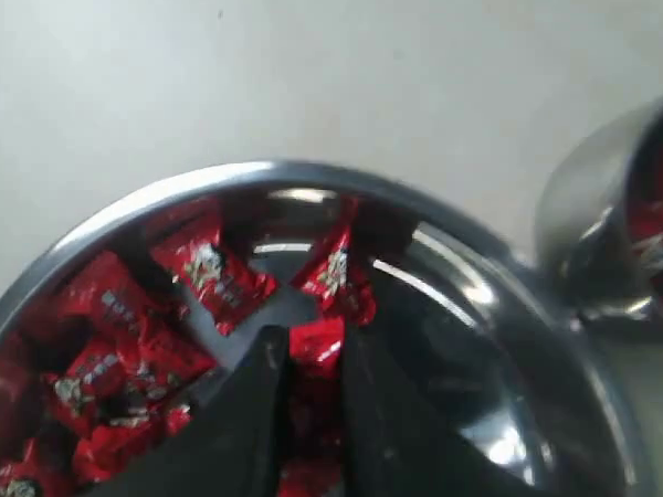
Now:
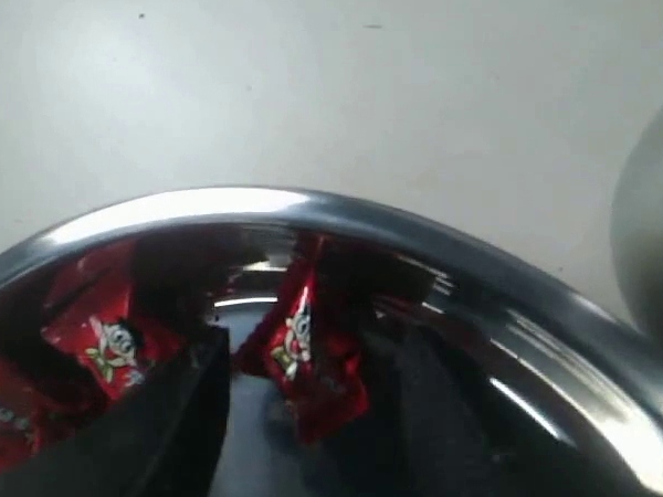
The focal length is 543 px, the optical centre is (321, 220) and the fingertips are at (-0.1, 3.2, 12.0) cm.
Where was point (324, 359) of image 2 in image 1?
[351, 285]
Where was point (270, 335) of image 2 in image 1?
[314, 263]
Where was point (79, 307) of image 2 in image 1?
[180, 236]
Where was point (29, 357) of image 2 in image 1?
[137, 268]
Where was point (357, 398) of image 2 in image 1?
[365, 312]
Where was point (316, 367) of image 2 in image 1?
[347, 289]
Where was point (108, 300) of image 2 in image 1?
[204, 233]
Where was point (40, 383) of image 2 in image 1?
[144, 287]
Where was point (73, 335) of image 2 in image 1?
[175, 255]
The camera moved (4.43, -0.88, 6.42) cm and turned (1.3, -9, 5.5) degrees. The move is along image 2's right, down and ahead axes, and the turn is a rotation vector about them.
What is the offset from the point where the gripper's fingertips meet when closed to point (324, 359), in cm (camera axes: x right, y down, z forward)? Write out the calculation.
In image 1: (351, 285)
Lens distortion: small
With the camera's turn undone = (351, 285) rotated by (-1.3, 9, -5.5) degrees = (445, 292)
Disparity in x = 445 - 324 = 121 px
Pixels from centre = 445 - 321 = 124 px
Depth = (focal length · move right - pixels from centre · move ahead) / disparity = (543 · 4.43 - 124 · 6.42) / 121 = (2405.49 - 796.08) / 121 = 1609.41 / 121 = 13.3 cm
Right of the camera = (x - centre x) · depth / focal length = (324 - 321) · 13.3 / 543 = 0.1 cm
Down from the camera = (y - centre y) · depth / focal length = (359 - 220) · 13.3 / 543 = 3.4 cm
Offset = (right, down, depth) - fingertips = (0.1, 3.4, 13.3) - (-0.1, 3.2, 12.0) = (0.2, 0.2, 1.3) cm
If I closed now, would that point be between the fingertips? maybe
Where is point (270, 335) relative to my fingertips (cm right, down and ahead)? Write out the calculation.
In image 1: (314, 263)
Lens distortion: small
With the camera's turn undone = (314, 263) rotated by (-1.3, 9, -5.5) degrees = (405, 272)
Disparity in x = 405 - 270 = 135 px
Pixels from centre = 405 - 321 = 84 px
Depth = (focal length · move right - pixels from centre · move ahead) / disparity = (543 · 4.43 - 84 · 6.42) / 135 = (2405.49 - 539.28) / 135 = 1866.21 / 135 = 13.8 cm
Right of the camera = (x - centre x) · depth / focal length = (270 - 321) · 13.8 / 543 = -1.3 cm
Down from the camera = (y - centre y) · depth / focal length = (335 - 220) · 13.8 / 543 = 2.9 cm
Offset = (right, down, depth) - fingertips = (-1.3, 2.9, 13.8) - (-0.1, 3.2, 12.0) = (-1.2, -0.3, 1.8) cm
If I closed now, would that point be between the fingertips? no
